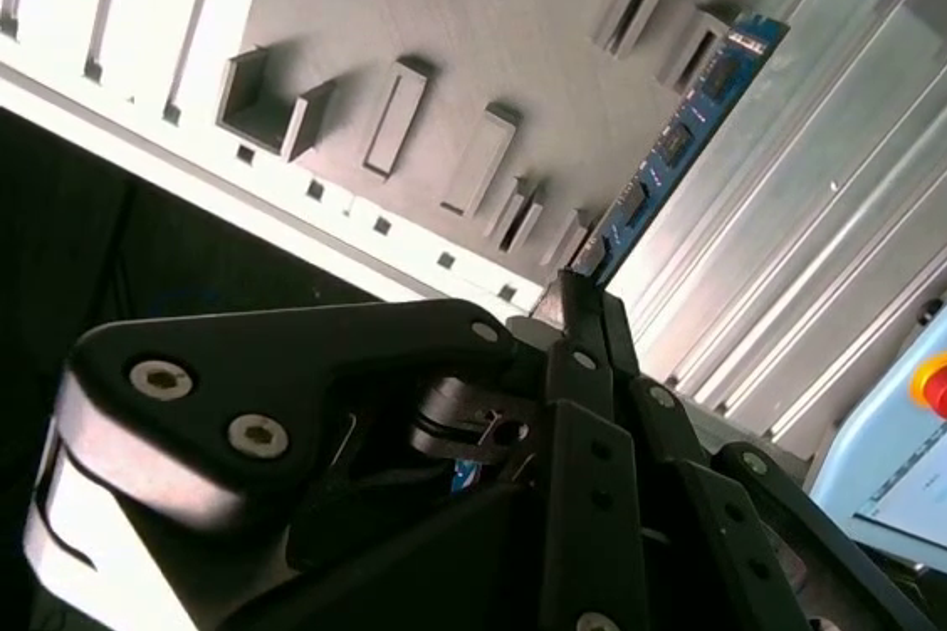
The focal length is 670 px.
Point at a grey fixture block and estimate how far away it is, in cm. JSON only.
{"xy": [405, 86], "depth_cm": 31.4}
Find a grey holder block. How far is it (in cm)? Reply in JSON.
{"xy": [281, 128], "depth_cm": 32.1}
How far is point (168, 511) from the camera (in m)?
0.070
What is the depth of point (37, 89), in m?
0.337
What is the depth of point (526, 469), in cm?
9.9
